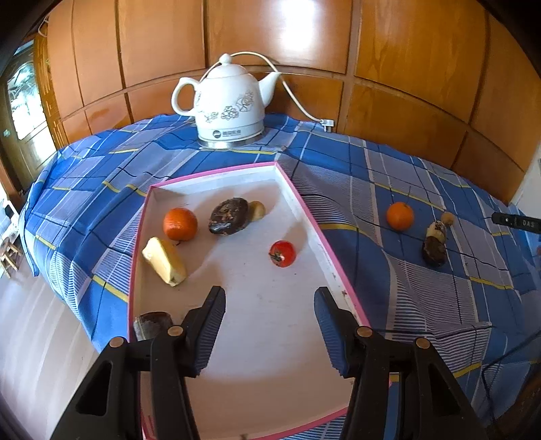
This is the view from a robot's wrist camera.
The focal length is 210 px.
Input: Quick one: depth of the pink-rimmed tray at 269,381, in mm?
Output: Around 136 mm.
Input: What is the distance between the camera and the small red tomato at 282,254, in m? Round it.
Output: Around 0.19 m.
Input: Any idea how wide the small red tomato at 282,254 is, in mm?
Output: Around 24 mm.
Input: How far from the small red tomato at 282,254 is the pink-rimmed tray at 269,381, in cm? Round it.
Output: Around 11 cm.
